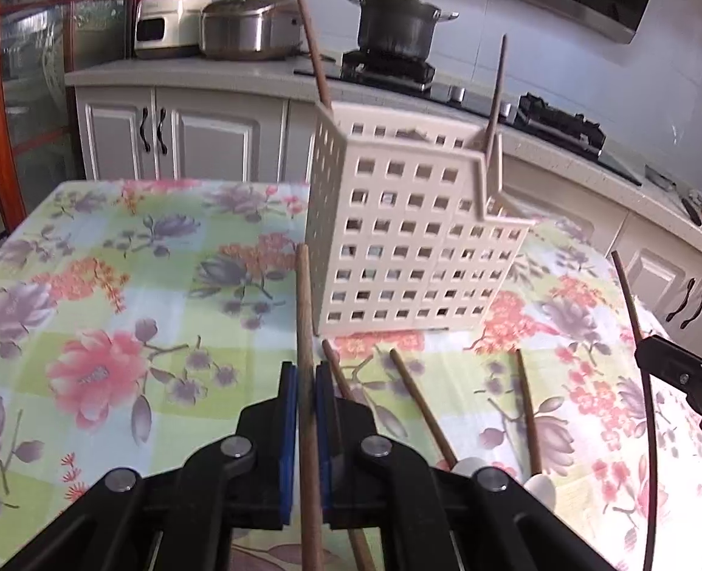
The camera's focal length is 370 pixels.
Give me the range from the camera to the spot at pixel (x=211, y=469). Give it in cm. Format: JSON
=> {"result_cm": 6.9}
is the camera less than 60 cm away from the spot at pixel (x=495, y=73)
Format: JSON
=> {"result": false}
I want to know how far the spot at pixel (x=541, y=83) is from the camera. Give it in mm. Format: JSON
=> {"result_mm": 974}
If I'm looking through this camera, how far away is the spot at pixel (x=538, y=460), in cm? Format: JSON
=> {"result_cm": 21.0}
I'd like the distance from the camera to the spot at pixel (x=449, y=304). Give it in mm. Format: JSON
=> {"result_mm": 276}
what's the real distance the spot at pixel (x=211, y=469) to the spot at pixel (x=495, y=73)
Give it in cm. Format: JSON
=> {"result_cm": 128.6}
